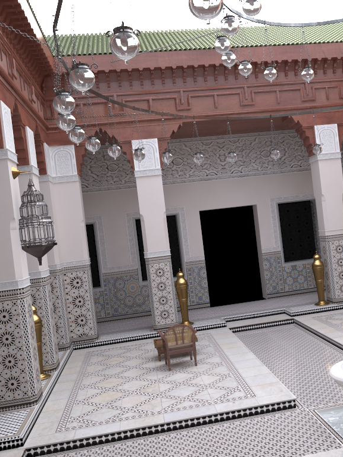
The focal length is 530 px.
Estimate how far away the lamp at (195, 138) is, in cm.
394.7
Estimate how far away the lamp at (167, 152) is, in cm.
371.4
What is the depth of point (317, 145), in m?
4.220
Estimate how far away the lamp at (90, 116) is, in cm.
283.8
